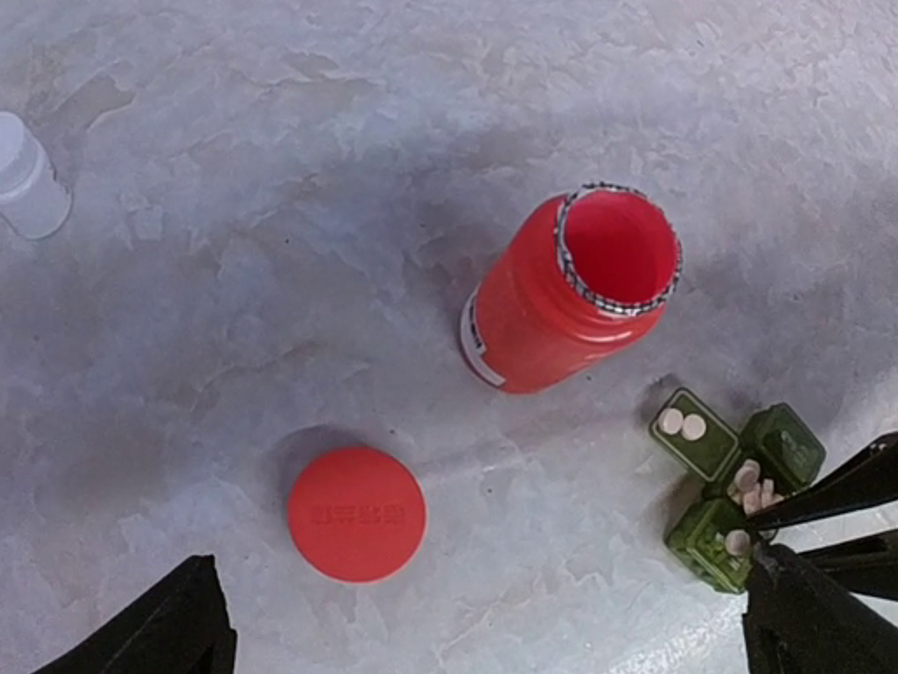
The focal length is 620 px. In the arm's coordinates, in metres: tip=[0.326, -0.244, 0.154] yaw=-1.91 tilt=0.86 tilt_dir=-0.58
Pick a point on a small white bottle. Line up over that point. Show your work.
Small white bottle: at (6, 159)
Going straight down, the gripper lands at: (394, 551)
Error right in the image: about -0.159 m
Error up in the image: about 0.126 m
Image right, in the arm's axes = (cos(yaw), sin(yaw)) = (cos(-1.91), sin(-1.91)) = (-0.333, -0.943)
Image up, in the arm's axes = (-sin(yaw), cos(yaw)) = (0.943, -0.333)
Move = error right * image right + error up * image up = -0.159 * (-0.333, -0.943) + 0.126 * (0.943, -0.333) = (0.172, 0.108) m
Goal = tip + move = (0.326, -0.244) + (0.172, 0.108) = (0.498, -0.136) m
Distance to move = sqrt(0.172^2 + 0.108^2) = 0.203 m
Lined up before the move (within 0.02 m)? 0.203 >= 0.02, so no
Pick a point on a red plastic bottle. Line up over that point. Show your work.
Red plastic bottle: at (579, 287)
Going straight down, the gripper lands at: (394, 551)
Error right in the image: about 0.039 m
Error up in the image: about 0.073 m
Image right, in the arm's axes = (cos(yaw), sin(yaw)) = (cos(-1.91), sin(-1.91)) = (-0.333, -0.943)
Image up, in the arm's axes = (-sin(yaw), cos(yaw)) = (0.943, -0.333)
Move = error right * image right + error up * image up = 0.039 * (-0.333, -0.943) + 0.073 * (0.943, -0.333) = (0.056, -0.061) m
Goal = tip + move = (0.326, -0.244) + (0.056, -0.061) = (0.382, -0.305) m
Distance to move = sqrt(0.056^2 + (-0.061)^2) = 0.083 m
Lined up before the move (within 0.02 m)? 0.083 >= 0.02, so no
